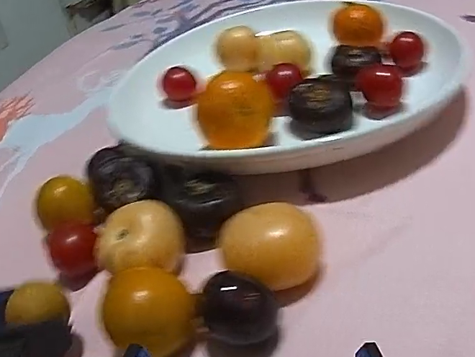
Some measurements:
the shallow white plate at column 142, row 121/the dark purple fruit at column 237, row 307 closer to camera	dark purple fruit
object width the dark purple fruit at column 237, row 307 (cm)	2.9
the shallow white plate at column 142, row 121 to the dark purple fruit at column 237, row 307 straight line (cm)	20.0
